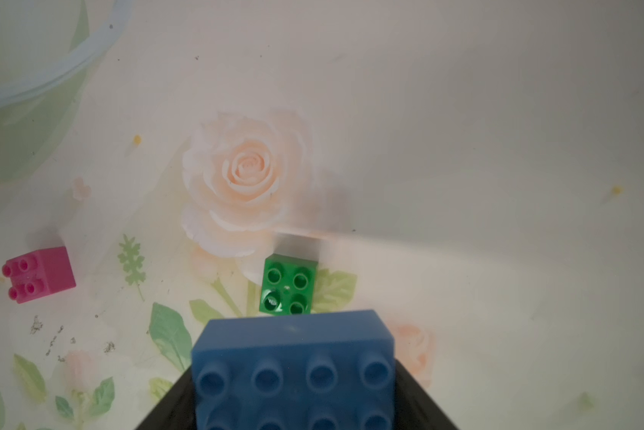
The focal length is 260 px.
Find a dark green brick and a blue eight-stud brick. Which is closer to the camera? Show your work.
Dark green brick: at (287, 284), depth: about 16.1 cm
Blue eight-stud brick: at (293, 352), depth: about 8.2 cm
Comparison: 8.2 < 16.1
Closer: blue eight-stud brick
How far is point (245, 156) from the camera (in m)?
0.179
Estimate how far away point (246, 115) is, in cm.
17.8
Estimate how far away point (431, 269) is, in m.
0.162
